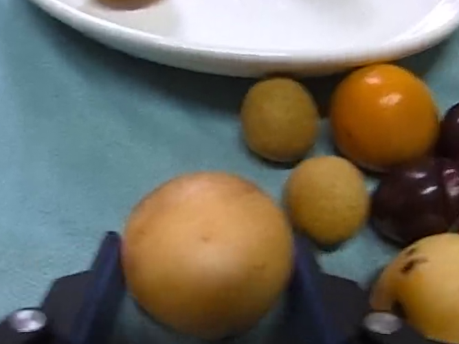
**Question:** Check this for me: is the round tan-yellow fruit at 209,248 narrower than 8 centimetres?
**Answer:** Yes

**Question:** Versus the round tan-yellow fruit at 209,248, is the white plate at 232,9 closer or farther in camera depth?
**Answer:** farther

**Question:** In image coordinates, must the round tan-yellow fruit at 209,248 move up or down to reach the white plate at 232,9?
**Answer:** up

